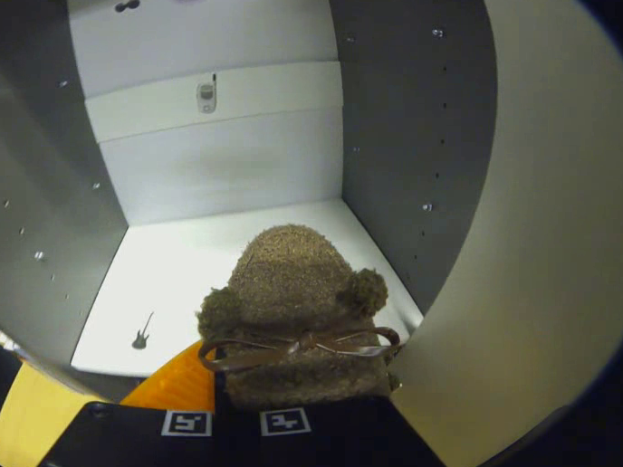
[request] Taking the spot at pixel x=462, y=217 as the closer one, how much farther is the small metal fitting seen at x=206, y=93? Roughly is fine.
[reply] around 126 mm
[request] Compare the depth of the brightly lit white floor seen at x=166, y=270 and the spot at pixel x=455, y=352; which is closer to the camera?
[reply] the spot at pixel x=455, y=352
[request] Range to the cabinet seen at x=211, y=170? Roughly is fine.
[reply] around 389 mm
